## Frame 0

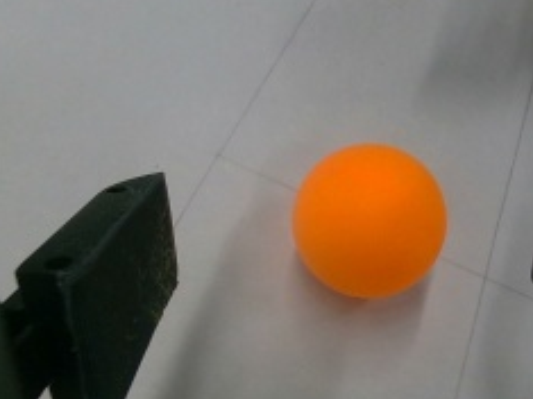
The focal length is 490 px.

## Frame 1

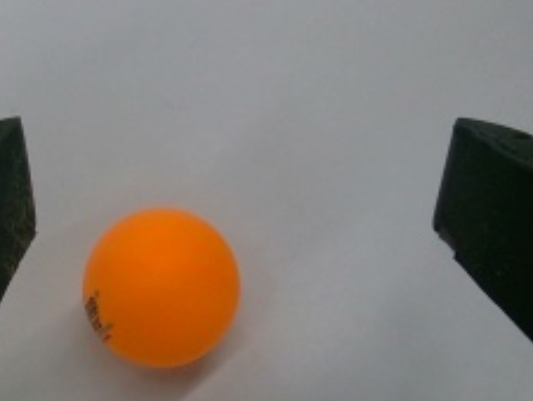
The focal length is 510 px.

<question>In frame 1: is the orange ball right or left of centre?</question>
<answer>Left</answer>
